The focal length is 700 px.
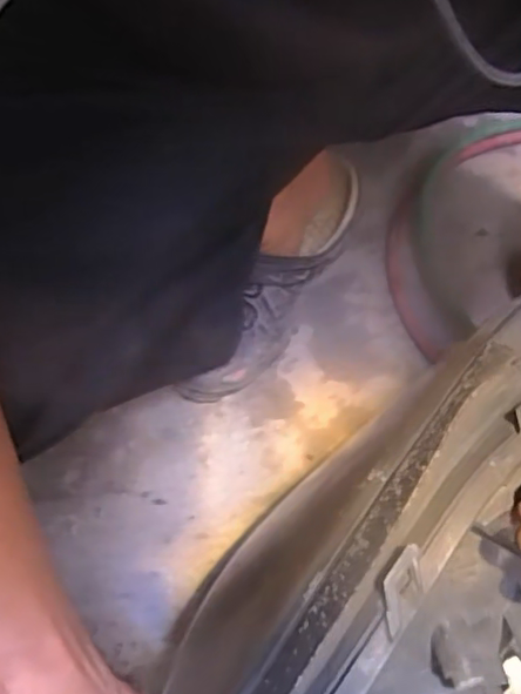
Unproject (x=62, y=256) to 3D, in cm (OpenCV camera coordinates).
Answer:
(-11.0, -4.8, 43.0)

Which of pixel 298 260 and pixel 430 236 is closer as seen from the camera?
pixel 298 260

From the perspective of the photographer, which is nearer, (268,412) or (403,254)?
(268,412)

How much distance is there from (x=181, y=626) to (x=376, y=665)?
12.05 inches

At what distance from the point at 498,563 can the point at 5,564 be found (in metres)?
0.226

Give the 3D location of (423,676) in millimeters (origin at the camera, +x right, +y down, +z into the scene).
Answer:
(82, 167, 329)

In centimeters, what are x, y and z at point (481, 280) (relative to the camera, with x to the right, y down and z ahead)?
(22.4, -6.5, 69.5)

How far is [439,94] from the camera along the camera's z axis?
461 millimetres

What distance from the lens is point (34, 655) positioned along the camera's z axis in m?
0.294

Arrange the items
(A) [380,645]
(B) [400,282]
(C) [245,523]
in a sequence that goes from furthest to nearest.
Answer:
(B) [400,282] → (C) [245,523] → (A) [380,645]

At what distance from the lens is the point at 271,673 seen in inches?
11.05

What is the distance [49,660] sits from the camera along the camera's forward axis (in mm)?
296

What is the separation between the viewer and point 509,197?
742mm

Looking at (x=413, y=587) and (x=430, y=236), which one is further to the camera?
(x=430, y=236)

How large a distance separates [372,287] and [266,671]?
0.468 meters

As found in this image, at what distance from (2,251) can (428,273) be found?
419 mm

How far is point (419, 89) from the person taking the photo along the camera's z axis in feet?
1.470

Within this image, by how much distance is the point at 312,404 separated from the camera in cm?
63.3

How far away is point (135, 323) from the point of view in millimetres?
452

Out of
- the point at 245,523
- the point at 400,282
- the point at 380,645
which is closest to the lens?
the point at 380,645

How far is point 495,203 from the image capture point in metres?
0.741

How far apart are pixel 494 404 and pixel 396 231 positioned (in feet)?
1.378

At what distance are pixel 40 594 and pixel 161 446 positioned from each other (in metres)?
0.327
